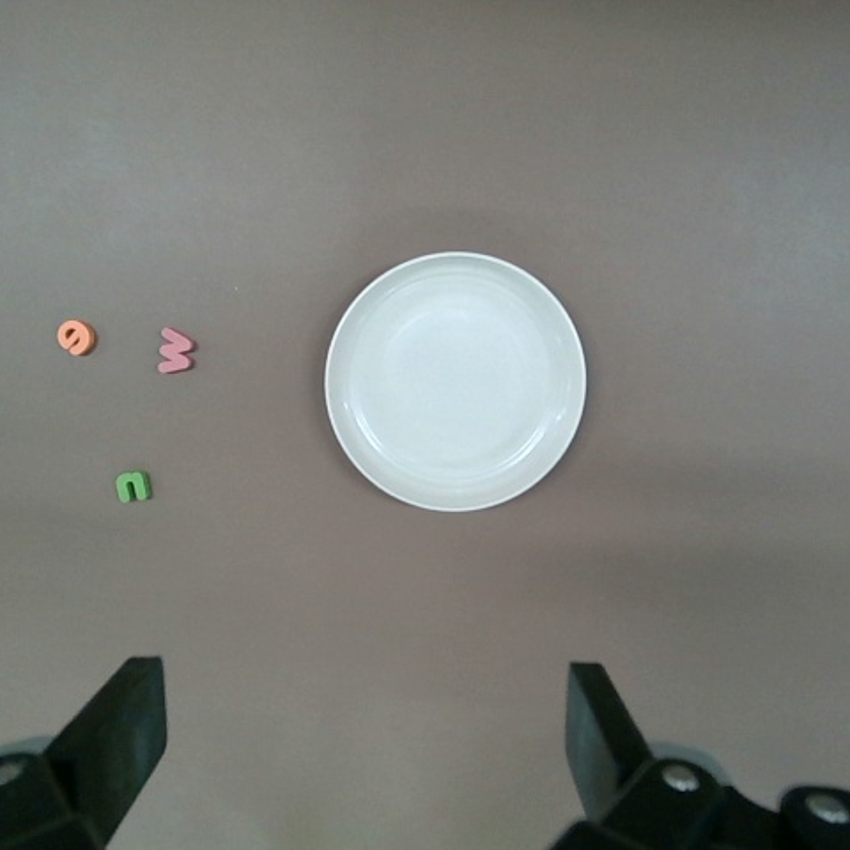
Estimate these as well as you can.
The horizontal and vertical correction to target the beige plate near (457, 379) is 4.6 centimeters to the right and 5.3 centimeters up.
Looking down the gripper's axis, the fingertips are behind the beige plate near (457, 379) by 38.5 centimeters.
